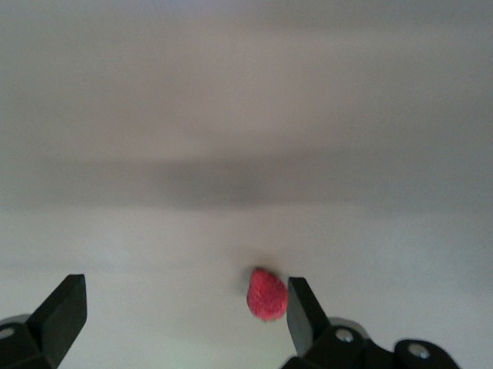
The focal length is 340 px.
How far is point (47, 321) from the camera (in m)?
0.114
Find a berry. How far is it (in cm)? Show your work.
Pixel: (267, 295)
Edge pixels: (267, 270), (267, 320)
Span in the image = 320 - 270 = 50 px
Actual span ~ 3.5 cm
Depth = focal length * actual span / span in the image = 340 * 3.5 / 50 = 23.8 cm
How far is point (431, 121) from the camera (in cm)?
17.7
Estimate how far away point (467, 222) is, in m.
0.214
